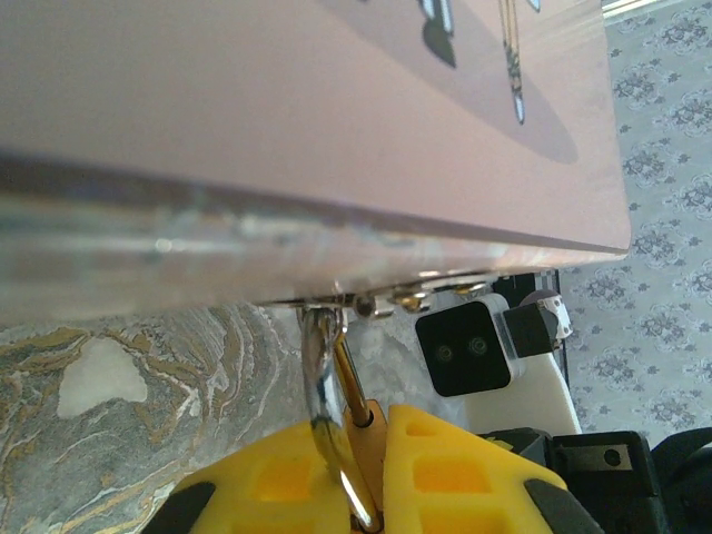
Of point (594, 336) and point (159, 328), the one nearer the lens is point (159, 328).
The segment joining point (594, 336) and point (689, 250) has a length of 17 cm.
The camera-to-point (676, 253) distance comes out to 58 cm.
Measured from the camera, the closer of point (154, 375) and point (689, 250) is point (154, 375).
